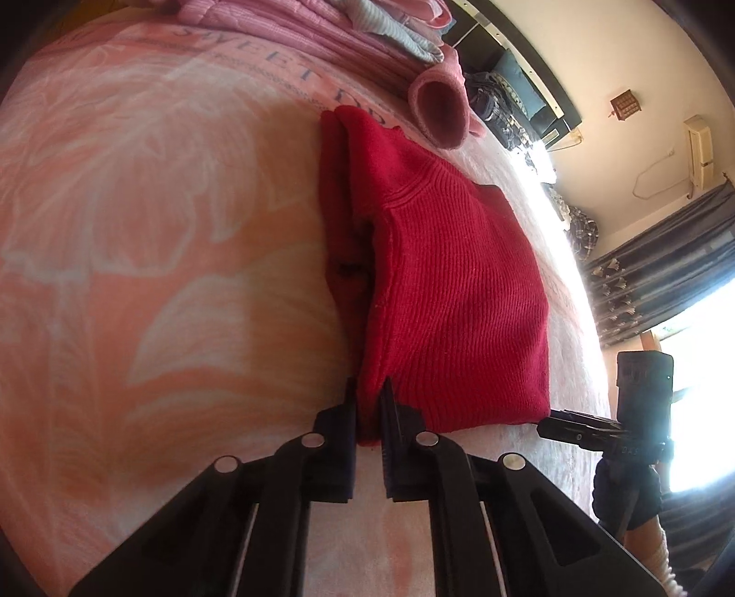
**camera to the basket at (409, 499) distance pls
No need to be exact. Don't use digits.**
not in the image

